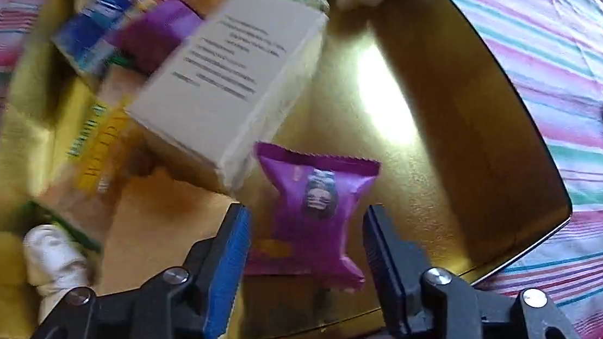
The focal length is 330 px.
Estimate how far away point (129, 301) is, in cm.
6.9
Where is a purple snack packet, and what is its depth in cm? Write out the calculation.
Location: (320, 191)
Endpoints: (301, 273), (317, 155)
Size in pixels = √((317 − 301)² + (273 − 155)²) = 119 px
Real size ≈ 5.4 cm
Distance = focal length × real size ÷ size in pixels = 330 × 5.4 ÷ 119 = 15.0 cm
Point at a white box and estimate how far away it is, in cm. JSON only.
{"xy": [230, 85], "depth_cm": 13.8}
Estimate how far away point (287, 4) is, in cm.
16.7
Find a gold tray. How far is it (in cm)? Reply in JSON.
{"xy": [408, 90], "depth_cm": 22.8}
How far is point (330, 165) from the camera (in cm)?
14.8
